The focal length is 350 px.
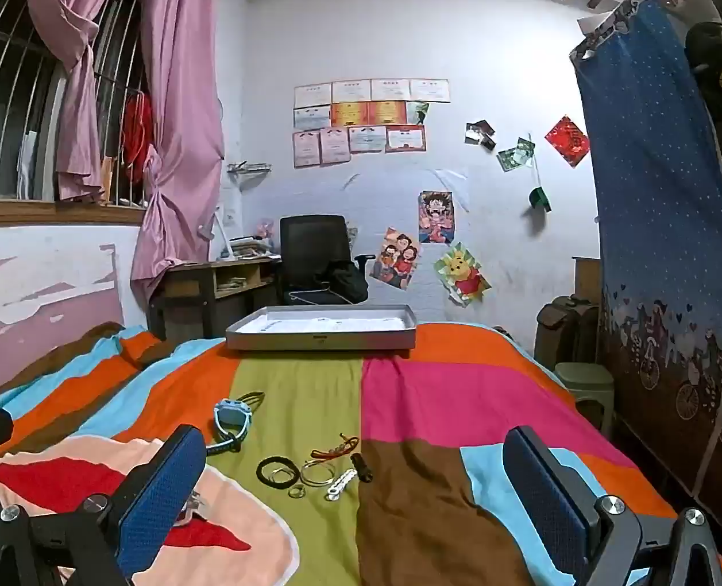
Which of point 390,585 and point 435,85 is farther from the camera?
point 435,85

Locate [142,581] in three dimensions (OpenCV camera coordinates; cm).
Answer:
(-19.6, 25.1, 18.7)

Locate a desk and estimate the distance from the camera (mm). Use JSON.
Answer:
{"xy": [223, 284], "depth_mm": 1558}

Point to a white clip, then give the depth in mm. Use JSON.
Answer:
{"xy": [340, 483], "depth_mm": 381}

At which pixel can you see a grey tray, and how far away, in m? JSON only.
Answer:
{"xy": [320, 336], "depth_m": 0.592}

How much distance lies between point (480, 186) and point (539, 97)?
3.152 ft

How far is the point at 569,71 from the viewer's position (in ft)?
6.989

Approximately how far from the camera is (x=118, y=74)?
1.126 m

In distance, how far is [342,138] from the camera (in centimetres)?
240.3

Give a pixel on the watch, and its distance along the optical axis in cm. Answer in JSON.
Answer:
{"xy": [231, 422], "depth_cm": 46.9}

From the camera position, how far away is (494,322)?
2.428 m

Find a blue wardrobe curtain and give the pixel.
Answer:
(694, 284)

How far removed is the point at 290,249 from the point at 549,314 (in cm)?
157.2

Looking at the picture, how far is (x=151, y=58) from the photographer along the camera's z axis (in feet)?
4.029

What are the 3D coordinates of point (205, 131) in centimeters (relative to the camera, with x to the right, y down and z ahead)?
(-89.5, -97.0, 178.2)

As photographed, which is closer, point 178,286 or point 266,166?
point 178,286

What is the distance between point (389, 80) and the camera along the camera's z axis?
2316mm

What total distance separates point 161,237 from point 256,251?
2.531ft

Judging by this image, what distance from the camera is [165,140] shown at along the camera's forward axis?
1513 millimetres

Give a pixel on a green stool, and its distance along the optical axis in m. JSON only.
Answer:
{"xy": [587, 381], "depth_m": 1.032}

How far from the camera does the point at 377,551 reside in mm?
258

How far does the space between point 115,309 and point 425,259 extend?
193.3 centimetres

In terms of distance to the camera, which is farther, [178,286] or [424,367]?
[178,286]
